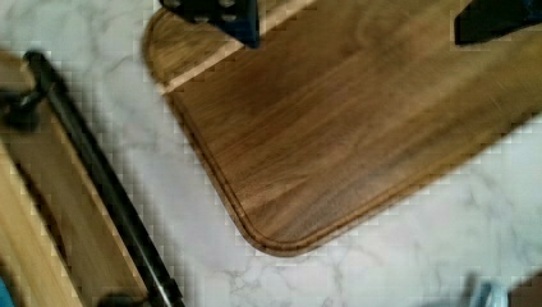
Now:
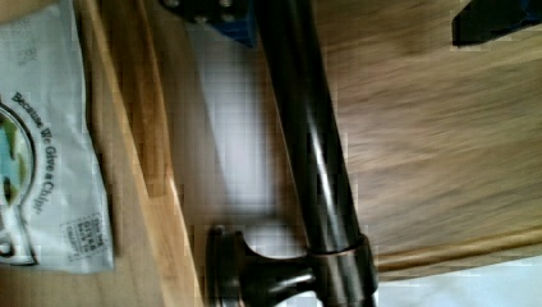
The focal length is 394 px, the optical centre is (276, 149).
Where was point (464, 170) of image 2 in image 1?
[326, 179]
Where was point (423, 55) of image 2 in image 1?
[283, 130]
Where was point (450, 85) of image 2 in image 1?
[302, 139]
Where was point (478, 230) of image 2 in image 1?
[346, 208]
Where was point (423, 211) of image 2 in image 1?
[313, 208]
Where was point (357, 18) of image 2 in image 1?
[244, 124]
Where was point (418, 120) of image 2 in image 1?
[293, 163]
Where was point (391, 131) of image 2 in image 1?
[281, 172]
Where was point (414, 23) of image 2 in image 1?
[273, 117]
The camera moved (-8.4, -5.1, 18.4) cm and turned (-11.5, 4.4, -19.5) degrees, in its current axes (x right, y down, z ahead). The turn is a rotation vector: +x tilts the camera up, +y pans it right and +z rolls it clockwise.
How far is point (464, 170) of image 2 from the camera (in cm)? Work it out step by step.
Same point in image 1: (326, 179)
Lens distortion: small
Corrected for the turn = (326, 179) rotated by (11.5, -4.4, 19.5) degrees = (297, 111)
Disparity in x = 297 - 464 = -167 px
Pixels from centre = 297 - 276 = 21 px
Depth = (focal length * move right - pixels from centre * move ahead) / disparity = (394 * (-8.4) - 21 * 18.4) / (-167) = (-3309.6 - 386.4) / (-167) = -3696 / (-167) = 22.1 cm
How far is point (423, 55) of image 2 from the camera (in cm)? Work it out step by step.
Same point in image 1: (283, 130)
Lens distortion: small
Corrected for the turn = (283, 130) rotated by (11.5, -4.4, 19.5) degrees = (273, 49)
Disparity in x = 273 - 423 = -150 px
Pixels from centre = 273 - 276 = -3 px
Depth = (focal length * move right - pixels from centre * move ahead) / disparity = (394 * (-8.4) - (-3) * 18.4) / (-150) = (-3309.6 - (-55.2)) / (-150) = -3254.4 / (-150) = 21.7 cm
